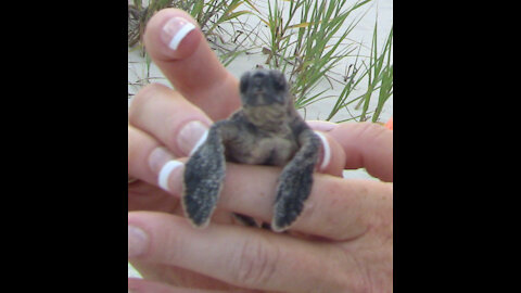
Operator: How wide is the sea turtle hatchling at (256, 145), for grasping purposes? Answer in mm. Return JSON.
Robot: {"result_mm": 50}
